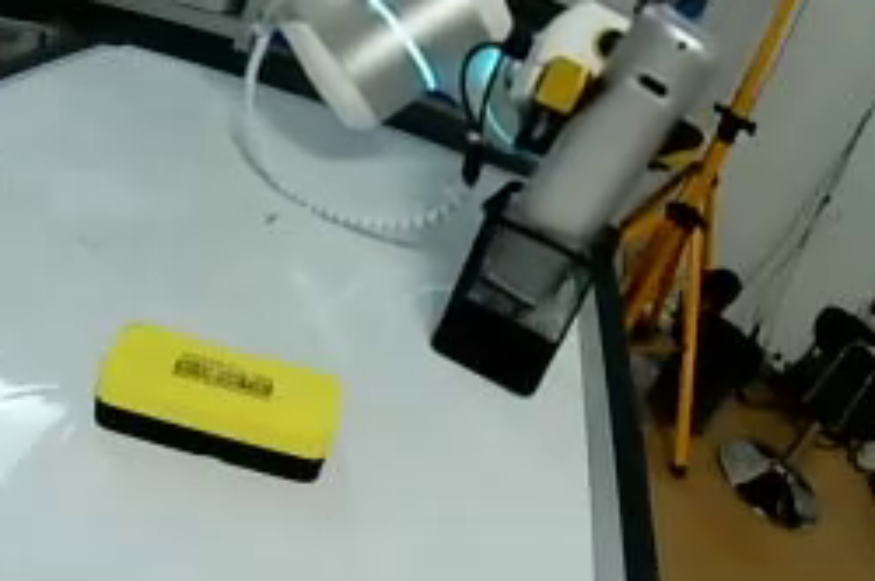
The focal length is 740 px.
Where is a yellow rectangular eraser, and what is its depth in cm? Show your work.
Position in the image: (215, 397)
Edges: (204, 453), (232, 352)
Apparent span = √((232 − 204)² + (453 − 352)²) = 105 px
Physical span ≈ 4.8 cm
Depth = focal length × physical span / apparent span = 740 × 4.8 / 105 = 33.8 cm
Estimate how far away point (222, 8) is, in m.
1.919
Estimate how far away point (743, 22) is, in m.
2.144
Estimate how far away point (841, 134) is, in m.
2.308
